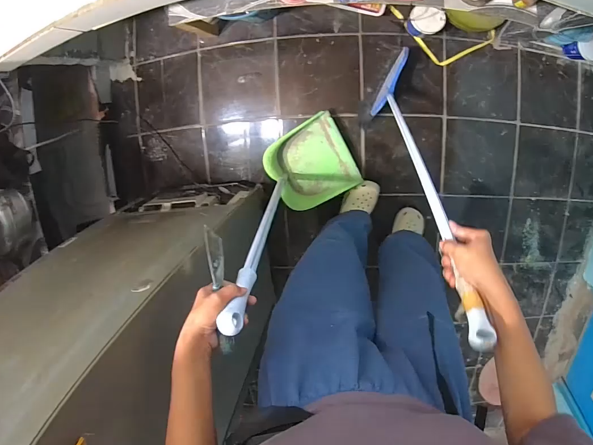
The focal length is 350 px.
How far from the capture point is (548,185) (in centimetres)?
114.1

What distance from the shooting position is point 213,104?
4.126 feet

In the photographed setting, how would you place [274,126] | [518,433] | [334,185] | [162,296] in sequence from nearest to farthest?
[518,433]
[162,296]
[334,185]
[274,126]

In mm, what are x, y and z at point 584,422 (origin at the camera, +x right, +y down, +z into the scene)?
(1378, 970, 1050)

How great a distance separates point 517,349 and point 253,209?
0.859 metres

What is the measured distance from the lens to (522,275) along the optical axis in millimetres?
1298

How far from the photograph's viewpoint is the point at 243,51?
1.172 m

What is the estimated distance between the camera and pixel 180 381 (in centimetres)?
41.5

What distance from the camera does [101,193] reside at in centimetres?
127.4

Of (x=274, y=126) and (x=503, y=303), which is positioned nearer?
(x=503, y=303)

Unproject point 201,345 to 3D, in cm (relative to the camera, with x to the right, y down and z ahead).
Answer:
(-13.3, 16.4, 44.4)

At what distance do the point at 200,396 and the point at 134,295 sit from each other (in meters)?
0.245

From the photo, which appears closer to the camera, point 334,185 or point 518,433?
point 518,433

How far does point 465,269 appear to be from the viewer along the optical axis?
422 mm

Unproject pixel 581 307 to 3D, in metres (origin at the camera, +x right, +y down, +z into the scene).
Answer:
(1.369, 0.397, 1.240)

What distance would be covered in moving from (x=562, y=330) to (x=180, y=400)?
1.790 metres

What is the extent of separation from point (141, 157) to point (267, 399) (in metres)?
1.199

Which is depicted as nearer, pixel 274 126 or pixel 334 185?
pixel 334 185

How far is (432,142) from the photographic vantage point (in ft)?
3.900

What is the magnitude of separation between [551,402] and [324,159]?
1.016 meters

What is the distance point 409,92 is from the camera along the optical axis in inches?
44.72

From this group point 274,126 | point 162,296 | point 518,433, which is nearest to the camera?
point 518,433

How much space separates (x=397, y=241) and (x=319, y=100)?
0.576 meters
